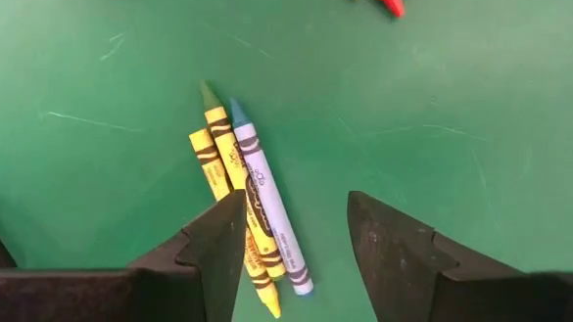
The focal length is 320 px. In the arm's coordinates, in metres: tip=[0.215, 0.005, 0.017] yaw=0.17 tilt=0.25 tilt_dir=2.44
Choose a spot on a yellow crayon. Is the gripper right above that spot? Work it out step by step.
Yellow crayon: pixel (217, 119)
Spot straight below the gripper: (303, 183)
Error right in the picture ≈ -0.035 m
Error up in the picture ≈ 0.027 m
Picture right, in the arm's axes = (cos(yaw), sin(yaw)) = (cos(0.17), sin(0.17)) = (0.986, 0.169)
Picture up, in the arm's axes = (-sin(yaw), cos(yaw)) = (-0.169, 0.986)
Move = error right * picture right + error up * picture up = -0.035 * (0.986, 0.169) + 0.027 * (-0.169, 0.986) = (-0.039, 0.021) m
Target = tip + move = (0.215, 0.005) + (-0.039, 0.021) = (0.176, 0.026) m
Distance to move = sqrt((-0.039)^2 + 0.021^2) = 0.044 m
Lined up (within 0.02 m)? 0.044 >= 0.02, so no
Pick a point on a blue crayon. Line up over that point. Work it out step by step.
Blue crayon: pixel (252, 152)
Spot straight below the gripper: (303, 183)
Error right in the picture ≈ -0.021 m
Error up in the picture ≈ 0.014 m
Picture right, in the arm's axes = (cos(yaw), sin(yaw)) = (cos(0.17), sin(0.17)) = (0.986, 0.169)
Picture up, in the arm's axes = (-sin(yaw), cos(yaw)) = (-0.169, 0.986)
Move = error right * picture right + error up * picture up = -0.021 * (0.986, 0.169) + 0.014 * (-0.169, 0.986) = (-0.023, 0.010) m
Target = tip + move = (0.215, 0.005) + (-0.023, 0.010) = (0.192, 0.015) m
Distance to move = sqrt((-0.023)^2 + 0.010^2) = 0.025 m
Lined up before moving (within 0.02 m)? 0.025 >= 0.02, so no
